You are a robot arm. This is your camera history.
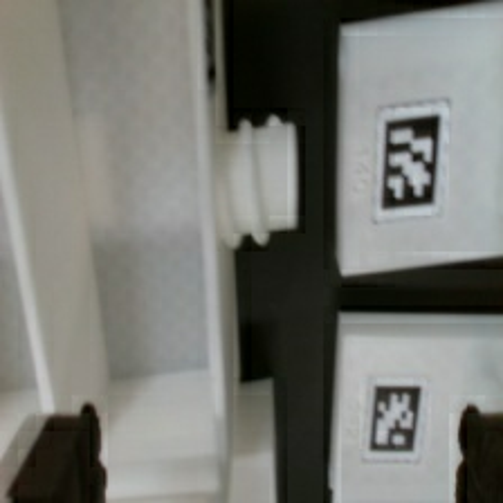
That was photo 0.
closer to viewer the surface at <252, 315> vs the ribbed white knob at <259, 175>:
ribbed white knob at <259, 175>
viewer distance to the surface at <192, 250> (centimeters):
15.4
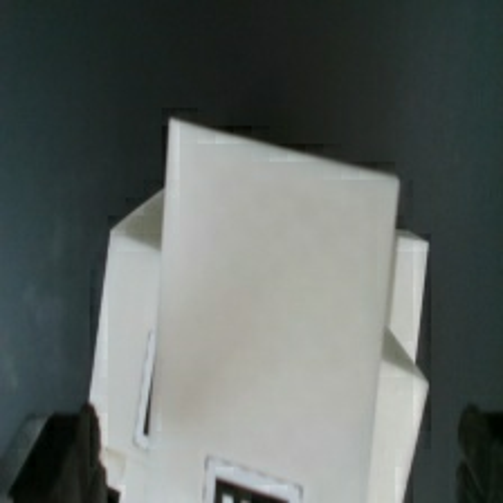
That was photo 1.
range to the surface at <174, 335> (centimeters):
10.2
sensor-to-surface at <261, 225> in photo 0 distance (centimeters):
11.2
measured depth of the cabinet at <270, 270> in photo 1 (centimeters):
10.0
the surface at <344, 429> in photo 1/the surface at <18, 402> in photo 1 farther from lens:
surface at <18, 402> in photo 1
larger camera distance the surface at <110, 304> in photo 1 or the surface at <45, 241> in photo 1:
surface at <45, 241> in photo 1
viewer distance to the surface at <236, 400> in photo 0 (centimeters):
16.0
